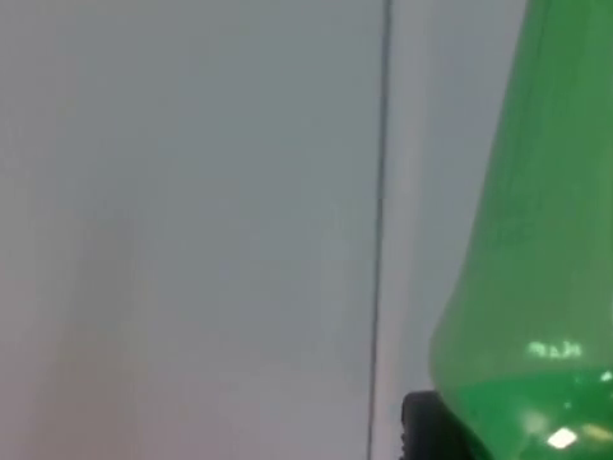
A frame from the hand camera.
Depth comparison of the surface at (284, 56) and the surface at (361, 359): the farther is the surface at (361, 359).
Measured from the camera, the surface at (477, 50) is 381mm away.
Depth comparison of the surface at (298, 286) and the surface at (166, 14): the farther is the surface at (298, 286).
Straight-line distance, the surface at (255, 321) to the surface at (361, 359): 79mm.
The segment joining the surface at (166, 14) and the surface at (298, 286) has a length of 157mm.
